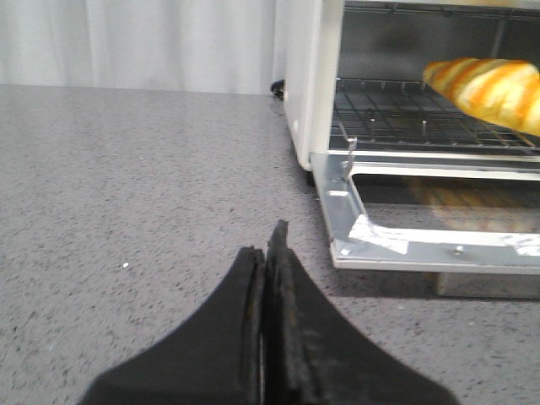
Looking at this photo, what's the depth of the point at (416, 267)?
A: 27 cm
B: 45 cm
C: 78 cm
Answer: A
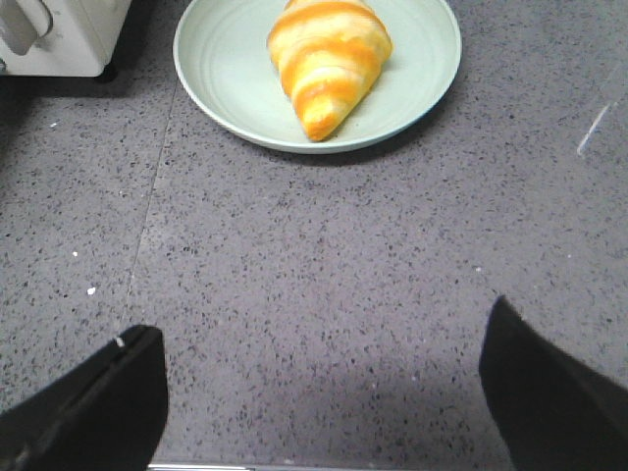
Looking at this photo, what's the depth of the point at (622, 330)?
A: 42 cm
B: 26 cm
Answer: B
